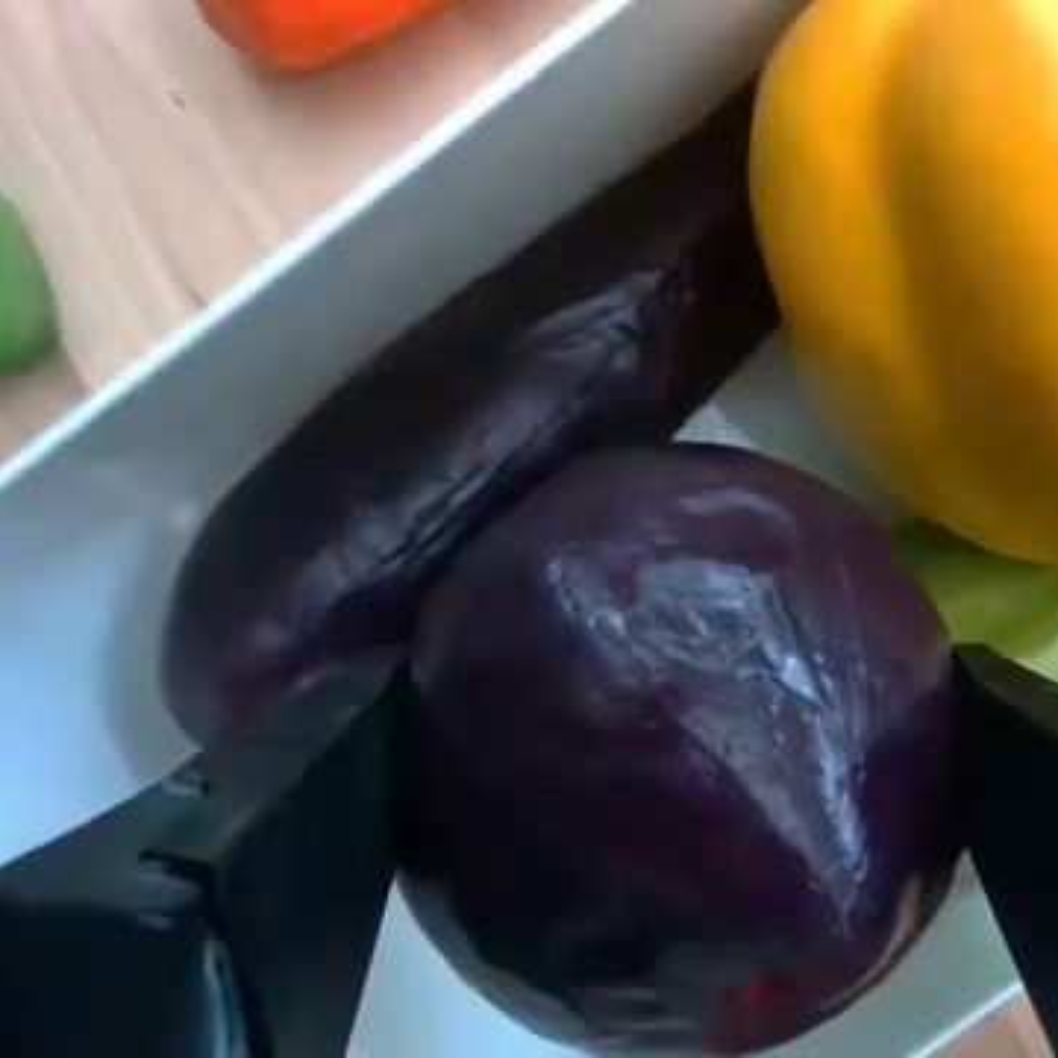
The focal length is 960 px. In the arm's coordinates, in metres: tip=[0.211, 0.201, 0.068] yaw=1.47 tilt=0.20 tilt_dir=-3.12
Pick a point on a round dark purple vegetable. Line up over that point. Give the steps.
Round dark purple vegetable: pixel (680, 733)
Where the gripper would land: (701, 694)
Gap right in the image ≈ -0.003 m
Gap up in the image ≈ 0.005 m, ignoring height (the point only appears below the landing spot because of the viewpoint)
Image right, in the arm's axes = (cos(yaw), sin(yaw)) = (cos(1.47), sin(1.47)) = (0.101, 0.995)
Image up, in the arm's axes = (-sin(yaw), cos(yaw)) = (-0.995, 0.101)
Move = gap right · image right + gap up · image up = -0.003 · (0.101, 0.995) + 0.005 · (-0.995, 0.101) = (-0.005, -0.002) m
New position = tip + move = (0.211, 0.201) + (-0.005, -0.002) = (0.206, 0.199) m
Length of the move = √((-0.005)² + (-0.002)²) = 0.005 m
Lined up already (within 0.02 m)? 0.005 < 0.02, so yes
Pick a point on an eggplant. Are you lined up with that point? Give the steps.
Eggplant: pixel (415, 442)
Where the gripper would land: (701, 694)
Gap right in the image ≈ -0.039 m
Gap up in the image ≈ 0.027 m
Image right, in the arm's axes = (cos(yaw), sin(yaw)) = (cos(1.47), sin(1.47)) = (0.101, 0.995)
Image up, in the arm's axes = (-sin(yaw), cos(yaw)) = (-0.995, 0.101)
Move = gap right · image right + gap up · image up = -0.039 · (0.101, 0.995) + 0.027 · (-0.995, 0.101) = (-0.031, -0.036) m
New position = tip + move = (0.211, 0.201) + (-0.031, -0.036) = (0.180, 0.165) m
Length of the move = √((-0.031)² + (-0.036)²) = 0.048 m
Lined up (within 0.02 m)? 0.048 ≥ 0.02, so no
